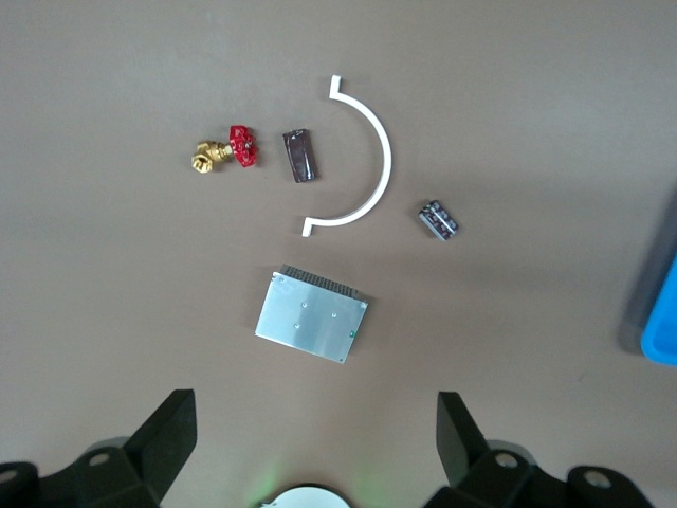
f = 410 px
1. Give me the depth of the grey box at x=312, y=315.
550 mm
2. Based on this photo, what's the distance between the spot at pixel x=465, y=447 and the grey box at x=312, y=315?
442 mm
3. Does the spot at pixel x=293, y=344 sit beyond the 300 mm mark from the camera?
Yes
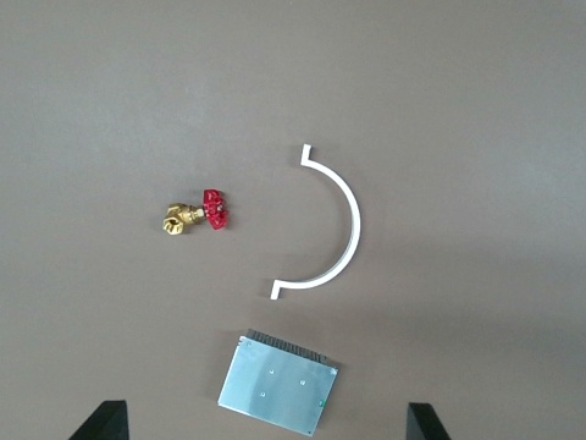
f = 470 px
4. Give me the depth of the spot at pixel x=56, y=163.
615 mm
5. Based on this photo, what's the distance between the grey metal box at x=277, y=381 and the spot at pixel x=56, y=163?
400 mm
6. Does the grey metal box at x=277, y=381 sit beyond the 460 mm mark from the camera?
Yes
